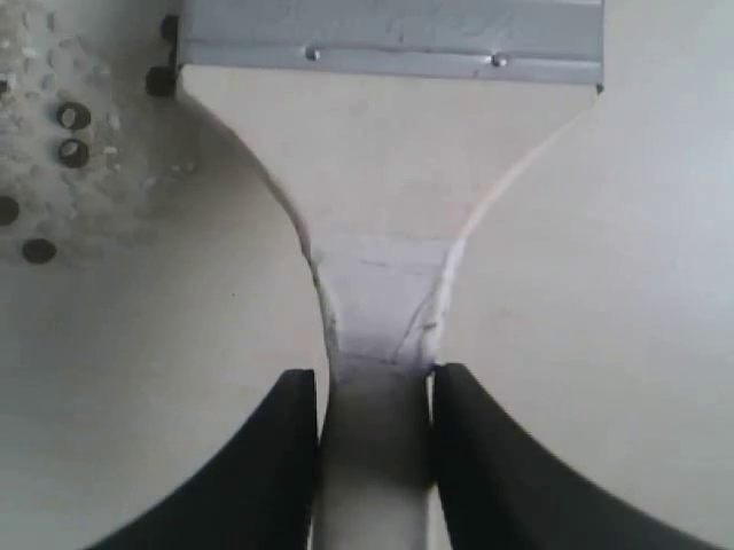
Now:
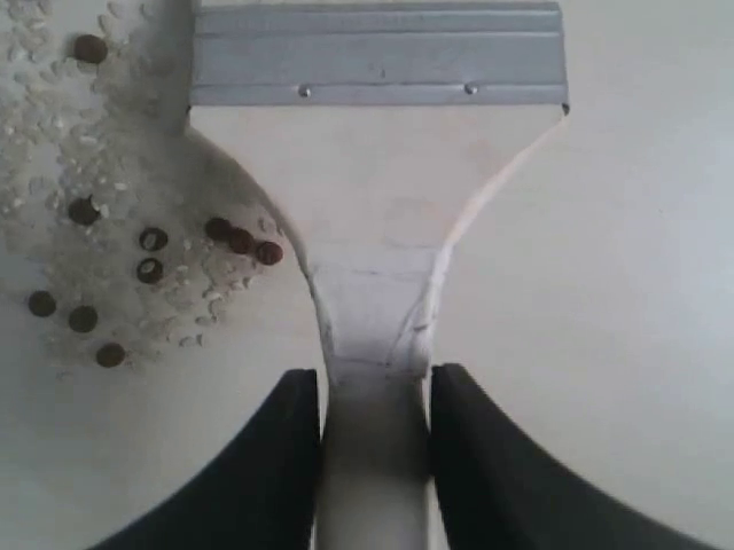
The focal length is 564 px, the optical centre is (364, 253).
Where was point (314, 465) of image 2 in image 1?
on the gripper
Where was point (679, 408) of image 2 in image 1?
[659, 299]
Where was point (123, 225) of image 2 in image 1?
[37, 94]
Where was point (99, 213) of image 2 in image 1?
[6, 80]
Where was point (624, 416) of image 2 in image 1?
[602, 309]
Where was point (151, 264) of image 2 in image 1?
[74, 141]
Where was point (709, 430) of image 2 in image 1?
[689, 322]
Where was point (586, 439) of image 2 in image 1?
[562, 333]
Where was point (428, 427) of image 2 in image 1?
moved
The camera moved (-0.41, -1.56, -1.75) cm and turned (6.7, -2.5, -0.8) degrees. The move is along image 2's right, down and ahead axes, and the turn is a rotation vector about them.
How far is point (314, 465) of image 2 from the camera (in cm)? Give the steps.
In image 1: it moves with the camera, so can't triangulate
Depth by eye ≈ 11.0 cm
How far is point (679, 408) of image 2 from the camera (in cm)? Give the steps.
In image 1: (659, 299)
Lens distortion: small
With the camera's turn undone = (659, 299) rotated by (-6.7, 2.5, 0.8) degrees = (695, 373)
Shift in y = 373 - 408 = -35 px
Pixels from centre = 373 - 253 = 120 px
Depth = (focal length · move down - pixels from centre · move ahead) / shift = (564 · (-1.56) - 120 · (-1.75)) / (-35) = (-879.84 - (-210)) / (-35) = -669.84 / (-35) = 19.1 cm
